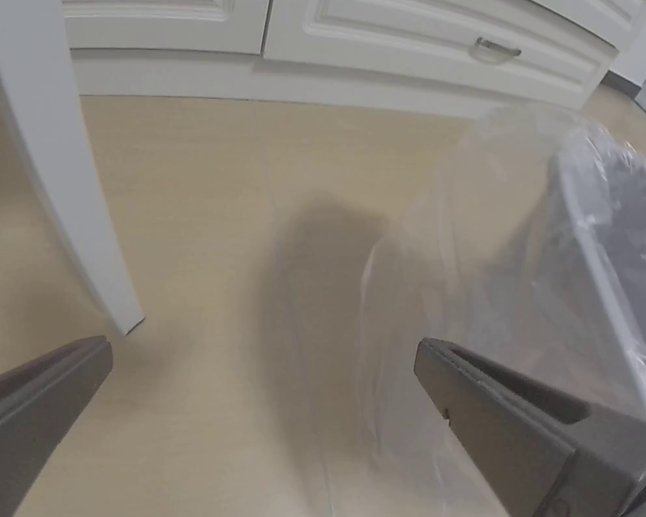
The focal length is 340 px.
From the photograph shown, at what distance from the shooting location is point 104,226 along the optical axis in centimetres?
14.7

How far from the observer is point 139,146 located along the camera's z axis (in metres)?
0.364

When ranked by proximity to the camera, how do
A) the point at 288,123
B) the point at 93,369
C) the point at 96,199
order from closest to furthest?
the point at 93,369
the point at 96,199
the point at 288,123

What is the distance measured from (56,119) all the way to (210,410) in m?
0.242

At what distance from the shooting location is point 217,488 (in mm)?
231

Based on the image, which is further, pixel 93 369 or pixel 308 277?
pixel 308 277

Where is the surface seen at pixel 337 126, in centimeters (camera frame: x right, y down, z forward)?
(2.7, -20.3, 50.3)

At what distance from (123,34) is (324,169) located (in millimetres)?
325

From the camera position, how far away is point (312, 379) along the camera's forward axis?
29.9 centimetres

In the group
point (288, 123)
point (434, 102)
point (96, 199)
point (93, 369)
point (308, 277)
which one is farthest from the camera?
point (434, 102)

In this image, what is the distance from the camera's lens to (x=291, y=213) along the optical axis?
0.387 m

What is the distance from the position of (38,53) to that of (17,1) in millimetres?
18

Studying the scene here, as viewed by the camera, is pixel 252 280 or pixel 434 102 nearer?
pixel 252 280

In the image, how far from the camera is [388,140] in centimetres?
52.3

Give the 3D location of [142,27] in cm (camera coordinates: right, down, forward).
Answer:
(-22.1, -28.3, 31.3)

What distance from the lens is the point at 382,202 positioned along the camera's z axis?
1.458 feet

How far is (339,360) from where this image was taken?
0.316m

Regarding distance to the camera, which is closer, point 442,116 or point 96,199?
point 96,199

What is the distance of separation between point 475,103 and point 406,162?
257mm

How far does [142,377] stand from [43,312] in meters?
0.108

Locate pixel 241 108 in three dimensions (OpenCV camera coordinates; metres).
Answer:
(-0.119, -0.223, 0.459)

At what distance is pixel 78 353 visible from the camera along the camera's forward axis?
0.253 ft

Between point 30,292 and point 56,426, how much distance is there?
26.5 cm
